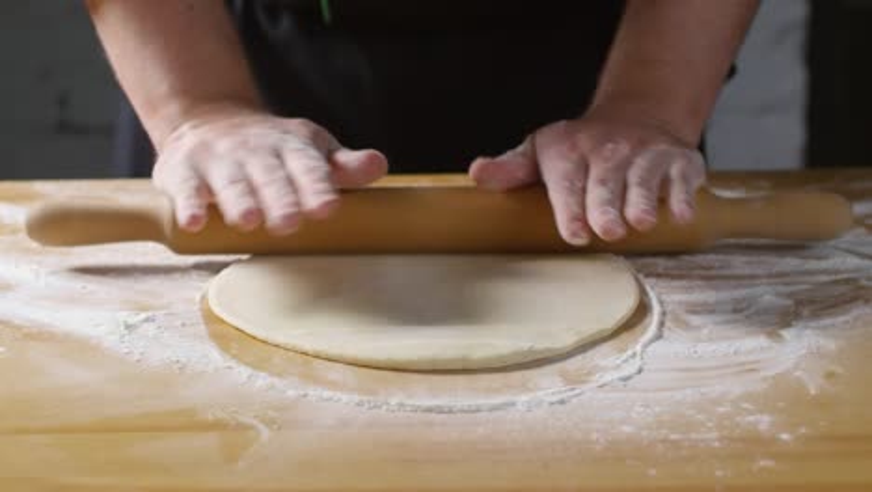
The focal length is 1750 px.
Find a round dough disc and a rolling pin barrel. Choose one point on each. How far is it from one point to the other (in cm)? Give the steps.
Round dough disc: at (429, 308), depth ≈ 88.2 cm
Rolling pin barrel: at (451, 226), depth ≈ 94.0 cm
Gap across the image ≈ 4.4 cm
Depth gap = 94.0 - 88.2 = 5.8 cm
Total distance = √(gap across the image² + depth gap²) = √(4.4² + 5.8²) = 7.3 cm
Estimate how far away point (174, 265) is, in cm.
96.6
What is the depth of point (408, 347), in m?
0.835
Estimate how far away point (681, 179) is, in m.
0.939
